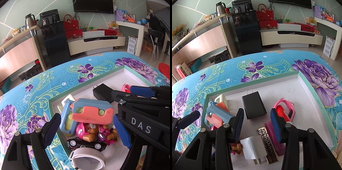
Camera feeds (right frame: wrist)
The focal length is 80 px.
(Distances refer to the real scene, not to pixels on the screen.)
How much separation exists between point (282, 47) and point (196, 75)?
135.9 cm

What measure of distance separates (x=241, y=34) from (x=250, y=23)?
216 mm

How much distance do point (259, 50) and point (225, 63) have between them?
3.195 ft

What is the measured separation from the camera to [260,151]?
0.313 feet

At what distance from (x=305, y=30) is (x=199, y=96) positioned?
171.2 cm

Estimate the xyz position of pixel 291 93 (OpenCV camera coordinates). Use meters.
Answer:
(0.092, 0.022, 0.197)

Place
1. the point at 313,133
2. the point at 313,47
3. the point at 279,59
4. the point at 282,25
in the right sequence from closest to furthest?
1. the point at 313,133
2. the point at 279,59
3. the point at 282,25
4. the point at 313,47

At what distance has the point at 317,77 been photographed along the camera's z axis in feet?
0.709

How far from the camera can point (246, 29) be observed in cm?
91.9

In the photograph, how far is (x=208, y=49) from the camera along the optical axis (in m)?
1.159

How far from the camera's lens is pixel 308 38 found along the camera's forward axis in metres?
1.065

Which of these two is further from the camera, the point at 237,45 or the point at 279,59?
the point at 237,45

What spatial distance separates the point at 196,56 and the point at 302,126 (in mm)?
1795

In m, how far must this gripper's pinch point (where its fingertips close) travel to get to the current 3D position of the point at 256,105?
0.036

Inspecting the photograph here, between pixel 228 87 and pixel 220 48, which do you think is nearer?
pixel 228 87

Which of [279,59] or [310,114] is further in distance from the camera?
[279,59]

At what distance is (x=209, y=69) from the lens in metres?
0.341

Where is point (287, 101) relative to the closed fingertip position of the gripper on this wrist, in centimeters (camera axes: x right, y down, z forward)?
(6.6, -1.0, 3.4)

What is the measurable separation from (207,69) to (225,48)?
4.078 feet

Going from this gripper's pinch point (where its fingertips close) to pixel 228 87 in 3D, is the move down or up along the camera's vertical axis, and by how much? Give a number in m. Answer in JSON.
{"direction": "up", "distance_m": 0.038}

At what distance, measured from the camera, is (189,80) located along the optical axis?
1.122 feet

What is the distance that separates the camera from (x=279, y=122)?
79 mm

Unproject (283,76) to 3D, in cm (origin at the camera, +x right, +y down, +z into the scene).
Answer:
(7.4, -2.4, 21.8)

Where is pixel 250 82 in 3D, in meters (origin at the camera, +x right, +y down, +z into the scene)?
(-0.017, -0.007, 0.214)

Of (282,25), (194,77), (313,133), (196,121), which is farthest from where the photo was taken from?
(282,25)

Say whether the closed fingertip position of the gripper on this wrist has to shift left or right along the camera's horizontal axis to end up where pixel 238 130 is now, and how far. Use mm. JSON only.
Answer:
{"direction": "left", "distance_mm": 21}

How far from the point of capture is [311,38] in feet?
3.443
